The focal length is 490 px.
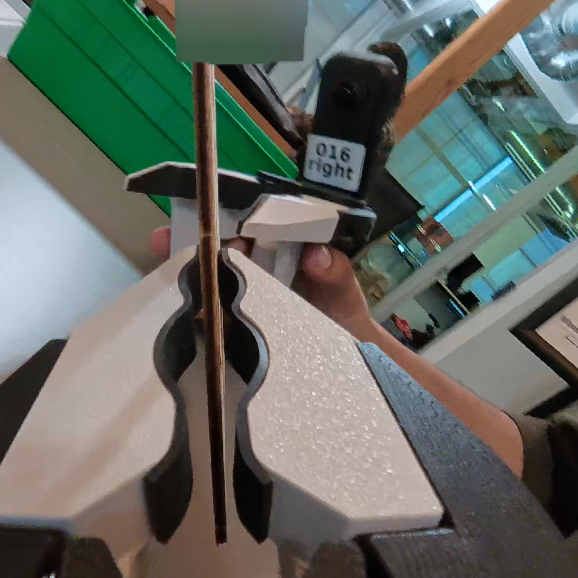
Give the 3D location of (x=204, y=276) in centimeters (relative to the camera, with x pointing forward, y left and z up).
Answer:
(11.9, 2.2, 0.3)

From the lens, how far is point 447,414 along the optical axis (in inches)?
3.32

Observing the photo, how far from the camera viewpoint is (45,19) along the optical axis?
366 mm

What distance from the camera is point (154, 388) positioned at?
81mm

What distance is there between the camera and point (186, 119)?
0.397m

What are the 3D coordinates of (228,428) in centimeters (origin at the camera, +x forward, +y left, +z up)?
(26.7, 3.7, -7.7)

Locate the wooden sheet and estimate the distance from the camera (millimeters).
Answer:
(202,152), 106 millimeters

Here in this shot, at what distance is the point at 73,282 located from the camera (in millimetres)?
238

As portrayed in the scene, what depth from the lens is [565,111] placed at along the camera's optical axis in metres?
4.204

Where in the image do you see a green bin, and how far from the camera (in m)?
(118,70), 0.380 m

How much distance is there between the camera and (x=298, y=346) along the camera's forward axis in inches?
3.73

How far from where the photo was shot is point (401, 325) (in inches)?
179.68
